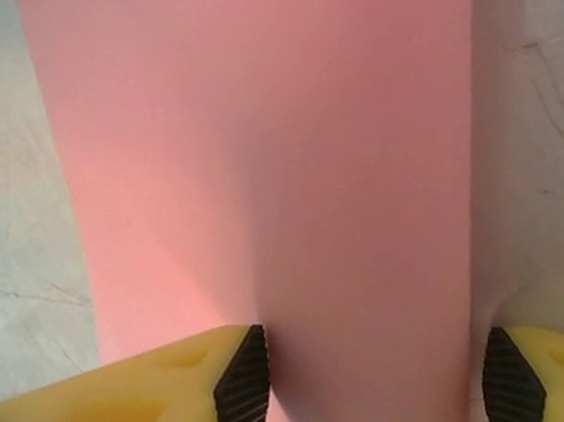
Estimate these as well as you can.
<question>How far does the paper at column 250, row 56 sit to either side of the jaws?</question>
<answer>19 millimetres to the left</answer>
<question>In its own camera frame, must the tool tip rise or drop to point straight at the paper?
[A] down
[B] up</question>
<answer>[B]</answer>
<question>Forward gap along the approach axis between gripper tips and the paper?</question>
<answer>20 millimetres</answer>
